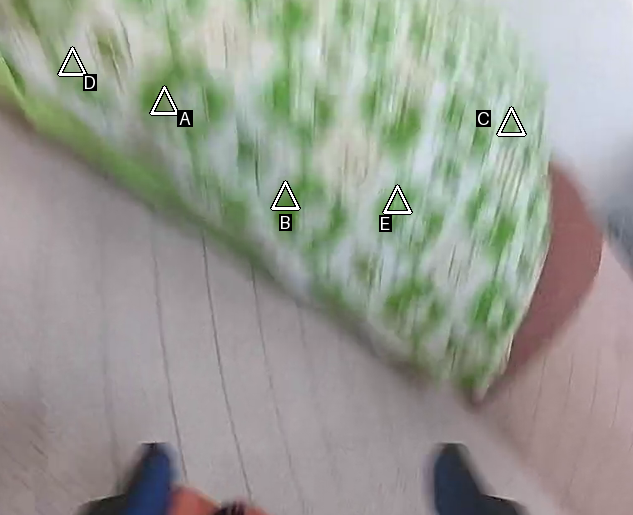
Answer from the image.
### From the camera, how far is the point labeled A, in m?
0.278 metres

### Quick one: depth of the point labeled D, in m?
0.260 metres

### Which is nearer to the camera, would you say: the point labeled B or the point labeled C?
the point labeled B

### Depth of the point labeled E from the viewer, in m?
0.341 metres

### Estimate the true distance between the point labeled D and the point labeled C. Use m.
0.365 metres

